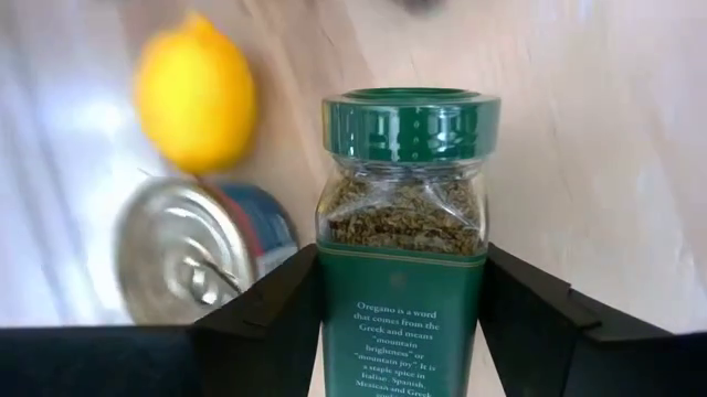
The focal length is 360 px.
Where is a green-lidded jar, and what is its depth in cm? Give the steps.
Pixel: (403, 254)
Opposite edges: (316, 237), (486, 249)
Span in pixels = √((486 - 316)² + (249 - 237)²) = 170 px
True span ≈ 4.2 cm
Depth = focal length × true span / span in pixels = 360 × 4.2 / 170 = 8.9 cm
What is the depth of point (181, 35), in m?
0.147
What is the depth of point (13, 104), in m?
0.278
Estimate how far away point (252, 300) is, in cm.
7.1
